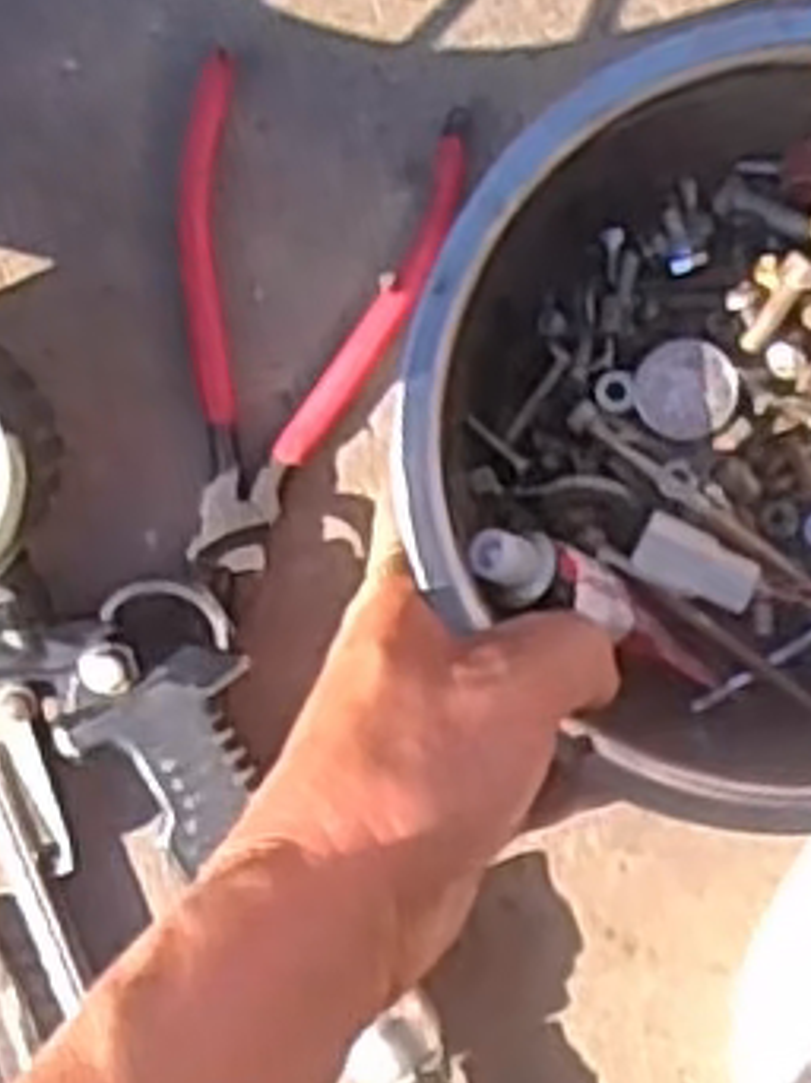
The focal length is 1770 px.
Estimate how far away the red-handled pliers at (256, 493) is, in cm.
47.9
